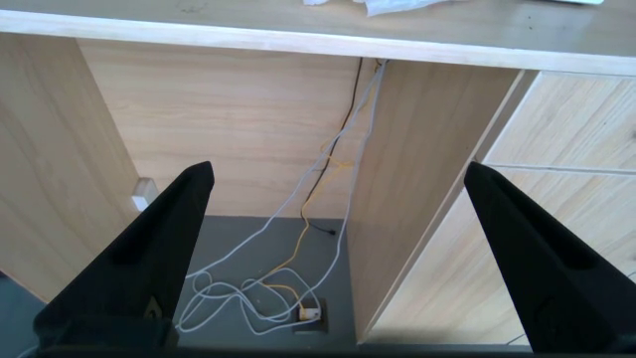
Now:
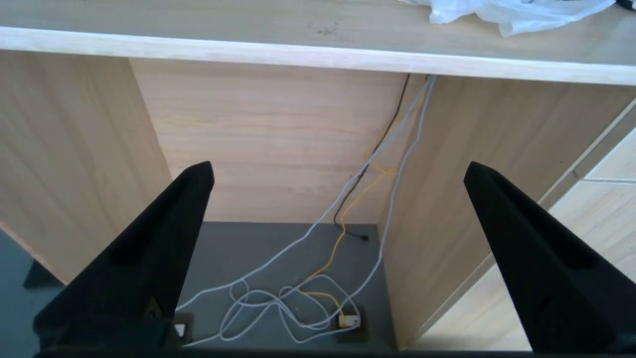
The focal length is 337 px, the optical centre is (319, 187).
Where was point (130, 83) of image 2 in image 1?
[82, 71]
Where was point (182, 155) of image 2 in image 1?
[144, 147]
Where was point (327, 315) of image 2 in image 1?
[287, 308]
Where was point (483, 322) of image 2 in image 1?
[429, 315]
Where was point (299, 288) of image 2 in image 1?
[262, 281]
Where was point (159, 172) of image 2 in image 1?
[120, 163]
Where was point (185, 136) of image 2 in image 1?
[144, 127]
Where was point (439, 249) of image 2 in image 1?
[385, 240]
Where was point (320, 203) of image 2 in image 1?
[286, 196]
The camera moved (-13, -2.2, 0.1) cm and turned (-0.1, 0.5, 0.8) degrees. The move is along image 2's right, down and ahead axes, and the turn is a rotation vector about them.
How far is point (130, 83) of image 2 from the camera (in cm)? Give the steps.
In image 1: (82, 71)
Lens distortion: small
Without the rotation = (82, 71) rotated by (0.1, -0.5, -0.8) degrees = (76, 73)
Disparity in x = 76 - 130 = -54 px
Pixels from centre = 76 - 319 = -243 px
Depth = (focal length * move right - pixels from centre * move ahead) / disparity = (337 * (-13) - (-243) * 0.1) / (-54) = (-4381 - (-24.3)) / (-54) = -4356.7 / (-54) = 80.7 cm
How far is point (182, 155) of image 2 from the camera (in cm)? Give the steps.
In image 1: (144, 147)
Lens distortion: small
Without the rotation = (144, 147) rotated by (0.1, -0.5, -0.8) degrees = (140, 149)
Disparity in x = 140 - 182 = -42 px
Pixels from centre = 140 - 319 = -179 px
Depth = (focal length * move right - pixels from centre * move ahead) / disparity = (337 * (-13) - (-179) * 0.1) / (-42) = (-4381 - (-17.9)) / (-42) = -4363.1 / (-42) = 103.9 cm
